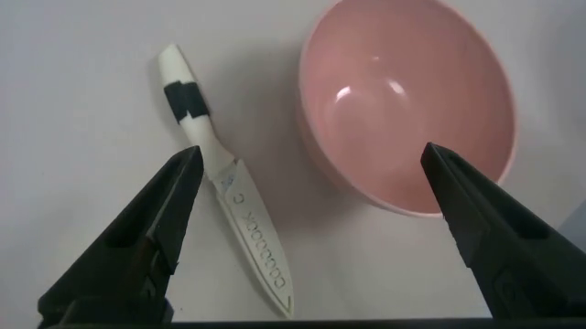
Between the white knife at column 255, row 228 and the pink bowl at column 413, row 100, the one that lies farther from the camera is the pink bowl.
From where the picture was taken, the surface at column 74, row 117 is about 204 millimetres away.
In this photo, of the surface at column 507, row 283 and the surface at column 66, row 74, the more distant one is the surface at column 66, row 74.
Going straight from the white knife at column 255, row 228 to the pink bowl at column 413, row 100 covers 164 millimetres.
The range from the camera to the surface at column 244, row 305 is 206 millimetres.
In camera coordinates, the surface at column 320, row 84 has a depth of 230 millimetres.
In camera coordinates, the surface at column 342, row 197 has a depth of 243 millimetres.
